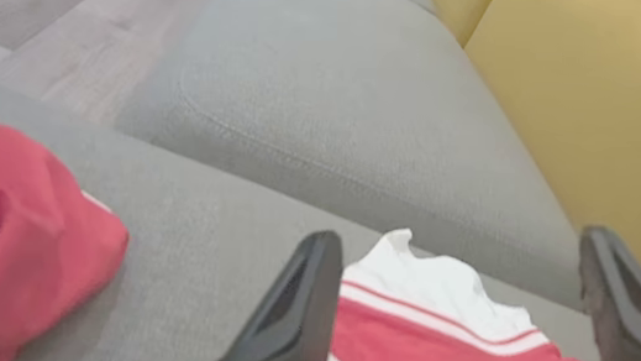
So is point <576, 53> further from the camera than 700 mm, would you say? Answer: yes
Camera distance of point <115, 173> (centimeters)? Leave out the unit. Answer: 39.5
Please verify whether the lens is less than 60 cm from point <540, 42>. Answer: no
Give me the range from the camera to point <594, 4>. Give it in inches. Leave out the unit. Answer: 42.1
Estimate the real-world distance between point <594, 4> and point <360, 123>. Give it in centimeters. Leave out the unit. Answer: 66.8
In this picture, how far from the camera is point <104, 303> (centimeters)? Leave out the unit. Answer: 29.5
